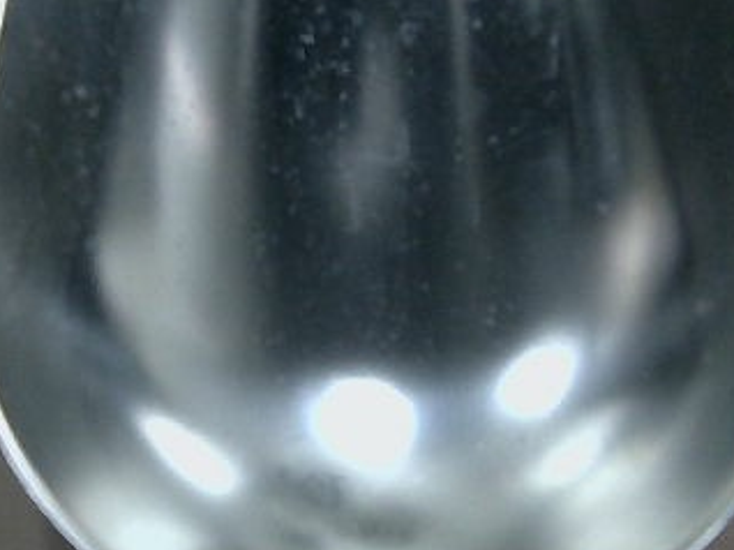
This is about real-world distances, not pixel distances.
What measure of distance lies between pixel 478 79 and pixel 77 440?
0.253 feet

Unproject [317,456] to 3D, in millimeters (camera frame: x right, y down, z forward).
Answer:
(-7, 26, 153)

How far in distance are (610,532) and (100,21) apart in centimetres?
10.1

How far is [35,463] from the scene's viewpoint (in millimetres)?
141

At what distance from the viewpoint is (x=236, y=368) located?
155 millimetres

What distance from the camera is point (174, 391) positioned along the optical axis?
153mm

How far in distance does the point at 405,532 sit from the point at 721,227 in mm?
63

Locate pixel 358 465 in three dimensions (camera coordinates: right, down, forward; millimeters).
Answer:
(-1, 28, 153)

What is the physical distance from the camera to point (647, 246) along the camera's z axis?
15.8 cm

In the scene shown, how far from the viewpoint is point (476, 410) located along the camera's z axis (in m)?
0.156

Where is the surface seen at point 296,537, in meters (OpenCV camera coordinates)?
(-0.010, 0.037, 0.148)

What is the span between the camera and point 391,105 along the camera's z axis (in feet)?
0.516

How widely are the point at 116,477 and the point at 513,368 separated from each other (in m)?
0.059

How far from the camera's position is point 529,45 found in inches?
6.22

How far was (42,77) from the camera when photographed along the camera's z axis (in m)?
0.150

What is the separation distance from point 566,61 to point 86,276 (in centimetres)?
7.6

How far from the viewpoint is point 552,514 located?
0.492ft

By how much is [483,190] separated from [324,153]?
2.4cm
